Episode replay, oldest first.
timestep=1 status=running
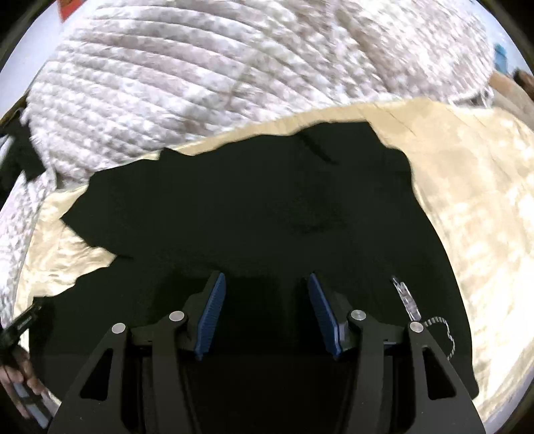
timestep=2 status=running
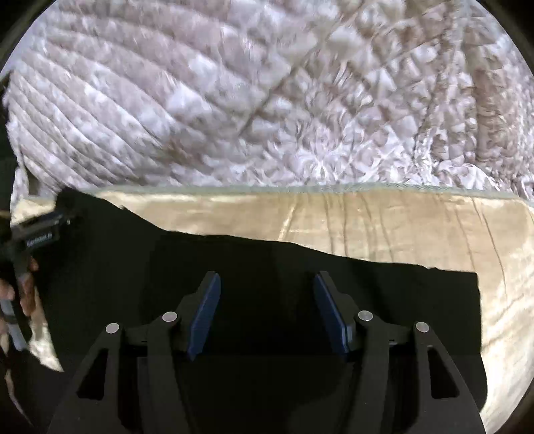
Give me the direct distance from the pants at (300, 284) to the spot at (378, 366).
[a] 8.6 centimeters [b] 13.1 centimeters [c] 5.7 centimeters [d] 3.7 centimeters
a
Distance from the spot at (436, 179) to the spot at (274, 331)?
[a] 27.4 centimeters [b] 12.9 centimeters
a
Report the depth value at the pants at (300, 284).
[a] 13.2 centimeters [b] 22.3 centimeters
a
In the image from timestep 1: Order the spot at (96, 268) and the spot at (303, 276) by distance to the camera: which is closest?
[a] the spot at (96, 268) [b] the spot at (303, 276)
b
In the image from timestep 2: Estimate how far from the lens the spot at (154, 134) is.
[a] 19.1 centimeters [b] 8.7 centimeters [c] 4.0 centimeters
a
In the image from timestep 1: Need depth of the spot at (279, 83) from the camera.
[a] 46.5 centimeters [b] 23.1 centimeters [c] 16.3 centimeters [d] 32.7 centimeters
d
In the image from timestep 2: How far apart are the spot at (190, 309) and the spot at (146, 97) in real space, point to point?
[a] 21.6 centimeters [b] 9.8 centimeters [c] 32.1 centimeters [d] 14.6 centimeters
a
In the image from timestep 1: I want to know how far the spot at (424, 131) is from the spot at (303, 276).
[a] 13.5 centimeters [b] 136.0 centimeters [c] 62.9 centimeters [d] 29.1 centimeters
d
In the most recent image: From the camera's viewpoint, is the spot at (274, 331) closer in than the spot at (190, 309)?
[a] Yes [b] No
b
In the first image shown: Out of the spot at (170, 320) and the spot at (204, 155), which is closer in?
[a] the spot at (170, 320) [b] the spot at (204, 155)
a
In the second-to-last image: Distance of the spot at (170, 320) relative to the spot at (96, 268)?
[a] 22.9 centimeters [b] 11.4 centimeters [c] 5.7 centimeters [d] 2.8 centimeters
a
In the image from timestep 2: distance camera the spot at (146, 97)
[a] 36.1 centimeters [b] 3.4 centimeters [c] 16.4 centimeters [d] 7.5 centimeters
c
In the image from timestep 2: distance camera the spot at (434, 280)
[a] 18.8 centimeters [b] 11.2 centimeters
b
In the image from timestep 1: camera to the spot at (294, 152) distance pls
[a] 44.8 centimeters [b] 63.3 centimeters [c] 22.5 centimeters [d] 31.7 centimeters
c
